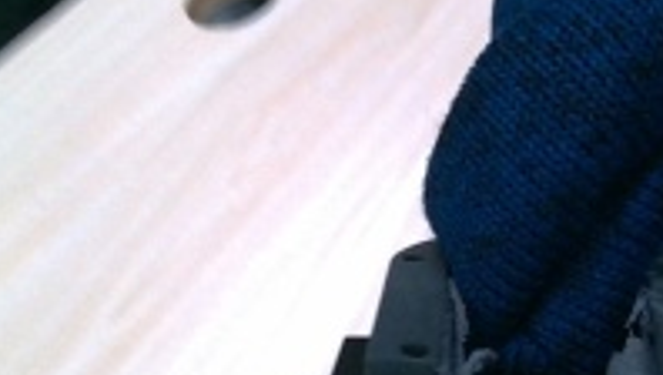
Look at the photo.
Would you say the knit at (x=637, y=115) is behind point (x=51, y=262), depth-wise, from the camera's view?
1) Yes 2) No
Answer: 2) No
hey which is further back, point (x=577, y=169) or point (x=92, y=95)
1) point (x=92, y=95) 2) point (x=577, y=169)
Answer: 1) point (x=92, y=95)
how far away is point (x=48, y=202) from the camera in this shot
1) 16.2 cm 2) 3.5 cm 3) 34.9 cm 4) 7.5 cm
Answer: 3) 34.9 cm
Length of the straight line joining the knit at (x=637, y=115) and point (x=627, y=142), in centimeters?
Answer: 0.3 cm
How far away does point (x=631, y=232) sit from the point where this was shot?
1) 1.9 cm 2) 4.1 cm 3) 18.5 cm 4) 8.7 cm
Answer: 4) 8.7 cm
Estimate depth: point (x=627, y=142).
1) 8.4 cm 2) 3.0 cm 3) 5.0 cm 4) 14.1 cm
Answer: 1) 8.4 cm
